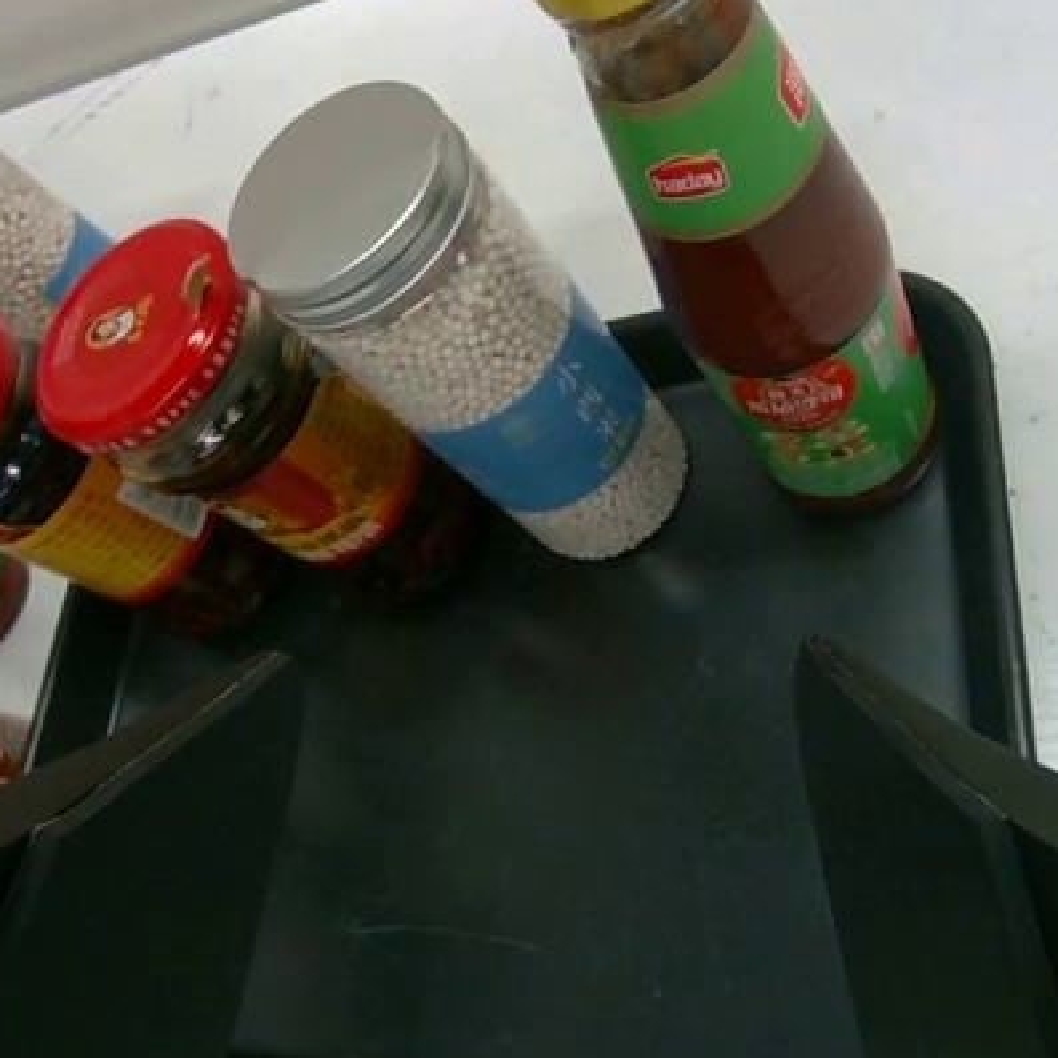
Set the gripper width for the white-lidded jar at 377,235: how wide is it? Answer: The white-lidded jar at 377,235 is roughly 2.1 inches across.
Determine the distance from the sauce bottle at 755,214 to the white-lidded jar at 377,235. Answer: The real-world distance between the sauce bottle at 755,214 and the white-lidded jar at 377,235 is approximately 3.0 inches.
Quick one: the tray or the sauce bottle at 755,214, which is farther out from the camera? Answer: When the sauce bottle at 755,214 and the tray are compared by camera distance, the farther is the tray.
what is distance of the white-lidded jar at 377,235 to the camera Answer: The white-lidded jar at 377,235 has a depth from the camera of 8.3 inches.
